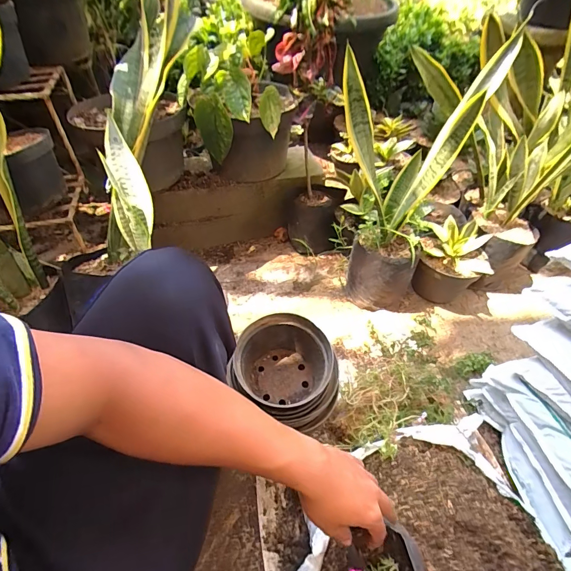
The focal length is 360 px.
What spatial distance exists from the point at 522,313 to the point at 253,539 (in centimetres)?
83.4

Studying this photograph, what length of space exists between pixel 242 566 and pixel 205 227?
79.7cm

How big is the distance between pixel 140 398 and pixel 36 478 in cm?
14.5

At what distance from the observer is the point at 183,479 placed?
1.238ft

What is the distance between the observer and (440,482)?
565mm

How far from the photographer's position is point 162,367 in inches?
12.11

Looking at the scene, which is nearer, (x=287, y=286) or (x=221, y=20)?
(x=287, y=286)

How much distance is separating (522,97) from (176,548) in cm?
107.9

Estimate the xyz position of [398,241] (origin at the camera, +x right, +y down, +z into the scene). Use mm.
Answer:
(272, -107, 869)

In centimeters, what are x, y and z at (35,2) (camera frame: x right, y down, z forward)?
(-49.4, -55.8, 71.1)

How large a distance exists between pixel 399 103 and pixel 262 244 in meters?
0.85

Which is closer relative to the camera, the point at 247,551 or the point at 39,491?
the point at 39,491

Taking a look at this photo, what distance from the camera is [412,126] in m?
1.36

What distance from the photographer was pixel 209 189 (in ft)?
3.21

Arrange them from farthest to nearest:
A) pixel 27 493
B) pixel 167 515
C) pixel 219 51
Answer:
pixel 219 51 → pixel 167 515 → pixel 27 493

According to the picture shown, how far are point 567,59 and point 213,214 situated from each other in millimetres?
942

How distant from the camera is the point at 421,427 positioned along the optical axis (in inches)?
27.31

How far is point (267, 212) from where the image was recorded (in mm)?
1071

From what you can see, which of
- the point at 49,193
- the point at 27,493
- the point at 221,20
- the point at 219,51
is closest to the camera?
the point at 27,493

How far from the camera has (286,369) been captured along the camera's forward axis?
2.101 feet

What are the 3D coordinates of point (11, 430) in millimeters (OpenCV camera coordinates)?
(-167, 88, 220)

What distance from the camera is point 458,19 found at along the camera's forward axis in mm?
1732

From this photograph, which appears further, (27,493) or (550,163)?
(550,163)
